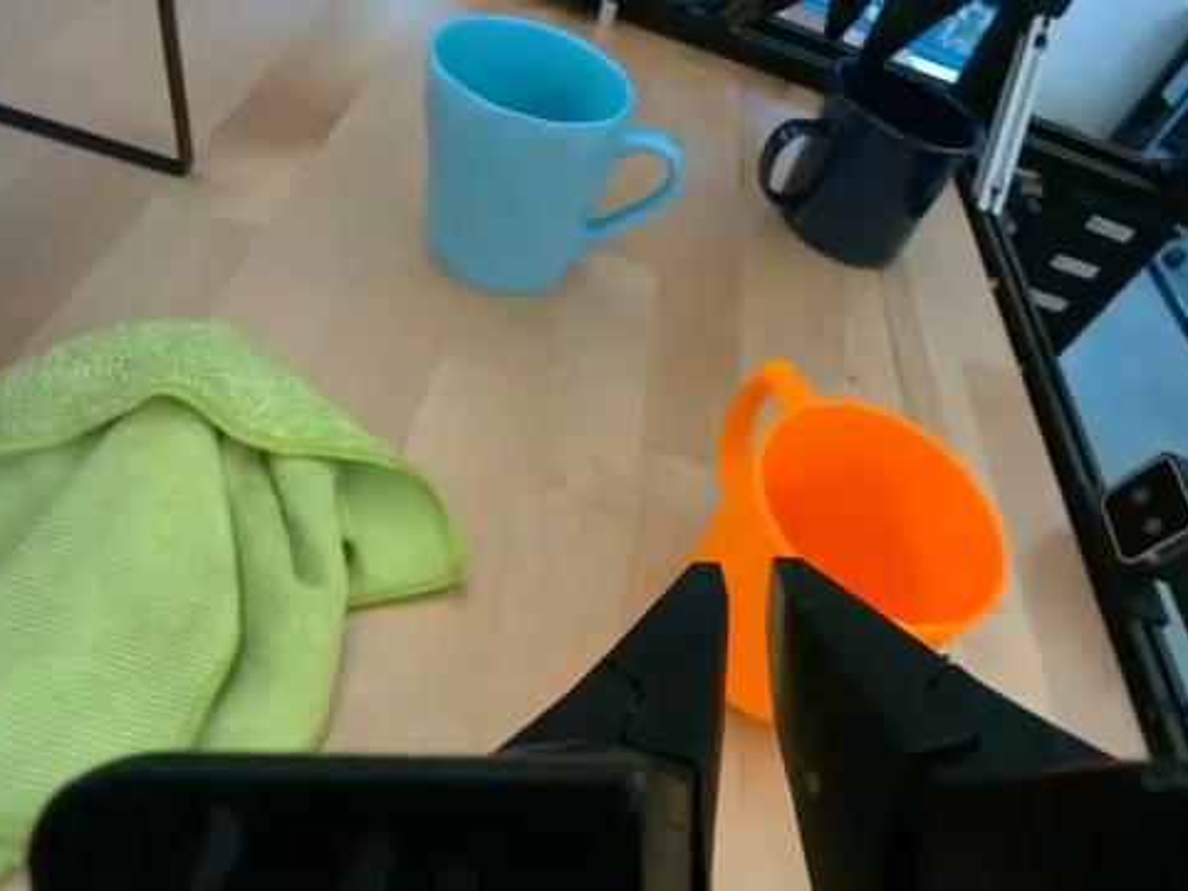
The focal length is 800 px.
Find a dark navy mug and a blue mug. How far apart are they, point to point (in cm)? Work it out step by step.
Dark navy mug: at (862, 221), depth: about 48.7 cm
Blue mug: at (533, 134), depth: about 31.7 cm
Offset across the image: about 17.6 cm
Depth offset = 48.7 - 31.7 = 17.0 cm
Distance = sqrt(offset across the image^2 + depth offset^2) = sqrt(17.6^2 + 17.0^2) = 24.5 cm
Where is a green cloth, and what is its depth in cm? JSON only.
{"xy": [137, 516], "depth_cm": 23.4}
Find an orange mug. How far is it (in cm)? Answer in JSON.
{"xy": [852, 496], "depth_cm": 28.7}
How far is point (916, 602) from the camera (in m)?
0.28
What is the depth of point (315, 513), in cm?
25.8
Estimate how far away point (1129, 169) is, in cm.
71.1
